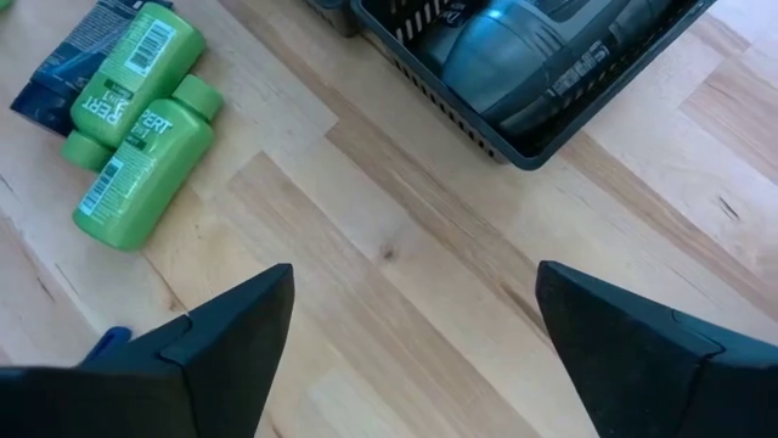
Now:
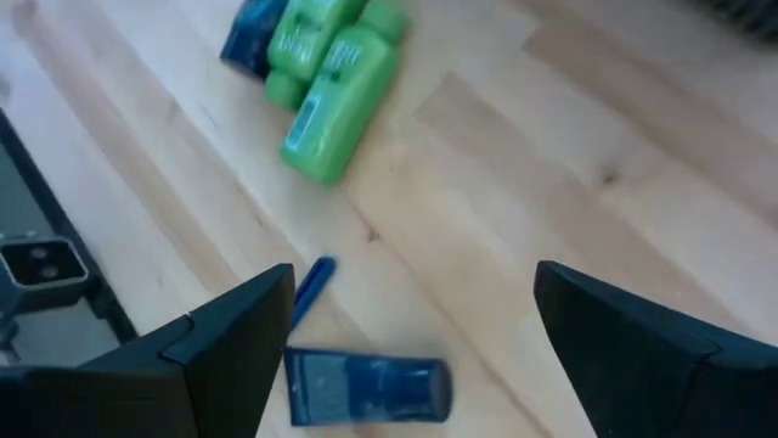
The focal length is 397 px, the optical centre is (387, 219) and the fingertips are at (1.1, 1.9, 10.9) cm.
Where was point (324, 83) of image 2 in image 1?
[129, 149]
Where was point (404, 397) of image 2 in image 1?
out of view
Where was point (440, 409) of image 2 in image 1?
out of view
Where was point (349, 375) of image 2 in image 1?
out of view
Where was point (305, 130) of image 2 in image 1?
[103, 194]
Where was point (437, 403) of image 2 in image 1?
out of view
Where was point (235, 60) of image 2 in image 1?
[27, 113]
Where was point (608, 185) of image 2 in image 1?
[388, 260]
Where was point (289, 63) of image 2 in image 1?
[95, 125]
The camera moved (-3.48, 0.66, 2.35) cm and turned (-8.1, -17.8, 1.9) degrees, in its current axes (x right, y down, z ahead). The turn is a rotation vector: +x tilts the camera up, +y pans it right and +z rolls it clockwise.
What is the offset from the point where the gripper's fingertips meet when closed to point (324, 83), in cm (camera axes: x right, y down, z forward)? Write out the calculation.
Match in image 1: (129, 149)
Lens distortion: small
With the camera's turn undone = (129, 149) rotated by (8.1, 17.8, -1.9) degrees = (271, 109)
Disparity in x = 271 − 324 = -53 px
Pixels from centre = 271 − 387 = -116 px
Depth = (focal length × move right − pixels from centre × move ahead) / disparity = (397 × (-3.48) − (-116) × 2.35) / (-53) = (-1381.56 − (-272.6)) / (-53) = -1108.96 / (-53) = 20.9 cm
Right of the camera = (x − centre x) × depth / focal length = (324 − 387) × 20.9 / 397 = -3.3 cm
Down from the camera = (y − centre y) × depth / focal length = (83 − 219) × 20.9 / 397 = -7.2 cm
From the fingertips = (right, down, depth) − fingertips = (-3.3, -7.2, 20.9) − (1.1, 1.9, 10.9) = (-4.4, -9.1, 10.0) cm
If I closed now, would that point be between the fingertips? no
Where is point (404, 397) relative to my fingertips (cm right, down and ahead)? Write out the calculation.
Match in image 1: out of view, so can't triangulate
Depth ≈ 18.4 cm
Right of the camera = (x − centre x) × depth / focal length = (404 − 387) × 18.4 / 397 = 0.8 cm
Down from the camera = (y − centre y) × depth / focal length = (397 − 219) × 18.4 / 397 = 8.2 cm
From the fingertips = (right, down, depth) − fingertips = (0.8, 8.2, 18.4) − (1.1, 1.9, 10.9) = (-0.3, 6.3, 7.5) cm
If I closed now, would that point be between the fingertips? no
